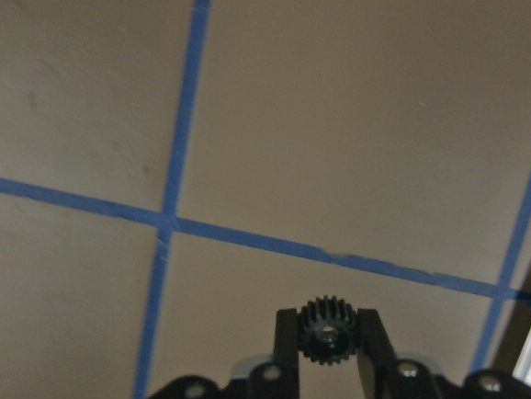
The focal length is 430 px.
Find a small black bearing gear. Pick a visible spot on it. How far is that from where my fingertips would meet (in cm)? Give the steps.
Where the fingertips would meet: at (327, 337), depth ≈ 16.0 cm
Small black bearing gear: at (327, 321), depth ≈ 14.3 cm
Forward = object depth - fingertip depth = 14.3 - 16.0 = -1.7 cm
Right of the fingertips ≈ -0.1 cm
Down from the fingertips ≈ -1.2 cm
Total distance = √(forward² + right² + down²) = √((-1.7)² + (-0.1)² + (-1.2)²) = 2.1 cm
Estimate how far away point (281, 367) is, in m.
0.117
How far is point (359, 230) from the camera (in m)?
0.294
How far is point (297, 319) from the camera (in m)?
0.147
